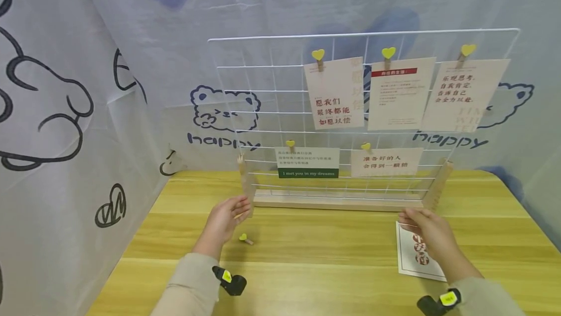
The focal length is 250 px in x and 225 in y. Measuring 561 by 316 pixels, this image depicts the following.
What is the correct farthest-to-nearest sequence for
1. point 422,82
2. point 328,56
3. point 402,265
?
point 402,265 → point 328,56 → point 422,82

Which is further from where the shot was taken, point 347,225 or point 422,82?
point 347,225

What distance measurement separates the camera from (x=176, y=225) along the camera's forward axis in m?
0.674

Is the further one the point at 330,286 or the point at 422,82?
the point at 330,286

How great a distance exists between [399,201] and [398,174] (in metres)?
0.133

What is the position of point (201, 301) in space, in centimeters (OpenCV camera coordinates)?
(-11.0, 22.0, 35.5)

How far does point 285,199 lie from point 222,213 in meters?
0.257

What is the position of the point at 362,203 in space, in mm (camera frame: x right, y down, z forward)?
(219, 132, 655)

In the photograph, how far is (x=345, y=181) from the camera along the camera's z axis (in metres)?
0.620

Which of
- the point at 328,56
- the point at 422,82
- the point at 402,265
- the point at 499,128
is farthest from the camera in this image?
the point at 499,128

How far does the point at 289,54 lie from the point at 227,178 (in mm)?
491

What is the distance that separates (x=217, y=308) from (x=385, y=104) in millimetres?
550

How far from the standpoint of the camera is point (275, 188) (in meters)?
0.699

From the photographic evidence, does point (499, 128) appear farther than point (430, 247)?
Yes

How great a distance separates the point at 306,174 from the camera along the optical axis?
0.597 metres

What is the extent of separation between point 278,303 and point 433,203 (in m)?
0.425

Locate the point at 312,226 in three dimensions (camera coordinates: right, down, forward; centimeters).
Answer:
(8.2, 19.4, 63.9)

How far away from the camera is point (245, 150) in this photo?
74.6 centimetres

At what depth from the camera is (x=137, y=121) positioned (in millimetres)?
646

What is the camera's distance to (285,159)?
571 mm

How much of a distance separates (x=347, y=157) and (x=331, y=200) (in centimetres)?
17.6

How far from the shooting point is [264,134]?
0.697 meters

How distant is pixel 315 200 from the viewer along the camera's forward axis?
67.5 cm
